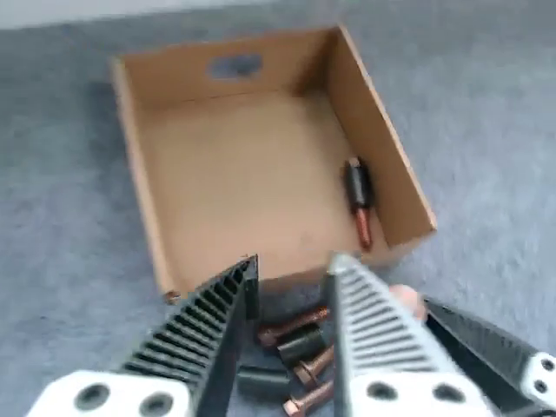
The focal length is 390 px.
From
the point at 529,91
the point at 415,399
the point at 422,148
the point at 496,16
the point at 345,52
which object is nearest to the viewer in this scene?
the point at 415,399

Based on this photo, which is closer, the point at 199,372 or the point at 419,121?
the point at 199,372

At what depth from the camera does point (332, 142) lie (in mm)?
346

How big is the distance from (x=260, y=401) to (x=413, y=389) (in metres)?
0.23

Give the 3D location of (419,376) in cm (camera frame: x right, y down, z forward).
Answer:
(2.7, 3.2, 7.6)

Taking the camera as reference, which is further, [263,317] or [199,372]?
[263,317]

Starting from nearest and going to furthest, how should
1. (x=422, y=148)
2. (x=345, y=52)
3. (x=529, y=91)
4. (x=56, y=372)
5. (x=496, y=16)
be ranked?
1. (x=56, y=372)
2. (x=345, y=52)
3. (x=422, y=148)
4. (x=529, y=91)
5. (x=496, y=16)

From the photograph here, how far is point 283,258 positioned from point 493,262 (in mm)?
167

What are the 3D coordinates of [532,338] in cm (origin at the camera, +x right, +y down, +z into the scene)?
(19.1, 9.8, 29.4)

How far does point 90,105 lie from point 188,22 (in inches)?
5.10

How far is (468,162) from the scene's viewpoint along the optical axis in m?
0.35

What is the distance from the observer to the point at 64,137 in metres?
0.34

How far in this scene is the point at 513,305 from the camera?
302 mm

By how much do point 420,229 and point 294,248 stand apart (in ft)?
0.31

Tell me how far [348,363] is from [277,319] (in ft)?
0.72

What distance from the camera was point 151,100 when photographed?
0.34 metres

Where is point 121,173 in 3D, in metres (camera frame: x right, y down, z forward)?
(-0.131, -0.029, 0.327)

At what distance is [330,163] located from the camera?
1.107ft

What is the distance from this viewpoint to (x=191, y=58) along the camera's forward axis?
0.31 metres

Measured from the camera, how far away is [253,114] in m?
0.35

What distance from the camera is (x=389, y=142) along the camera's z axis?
0.28m

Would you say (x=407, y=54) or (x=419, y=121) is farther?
(x=407, y=54)

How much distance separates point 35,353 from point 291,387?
0.18 meters
